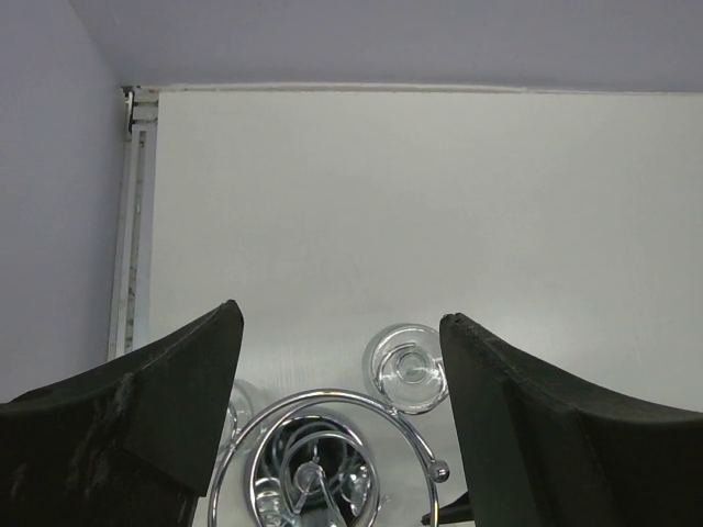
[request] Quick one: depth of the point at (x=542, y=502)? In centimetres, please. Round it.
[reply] Depth: 7 centimetres.
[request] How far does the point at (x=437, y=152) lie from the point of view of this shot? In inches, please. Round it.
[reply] I'd say 25 inches.
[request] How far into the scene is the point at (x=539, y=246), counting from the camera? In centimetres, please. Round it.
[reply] Roughly 61 centimetres.
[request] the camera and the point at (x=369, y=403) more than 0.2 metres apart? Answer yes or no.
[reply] Yes
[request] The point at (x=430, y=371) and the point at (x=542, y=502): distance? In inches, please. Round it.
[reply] Somewhere around 8 inches.
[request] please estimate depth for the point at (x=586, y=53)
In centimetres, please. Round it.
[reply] Approximately 63 centimetres.
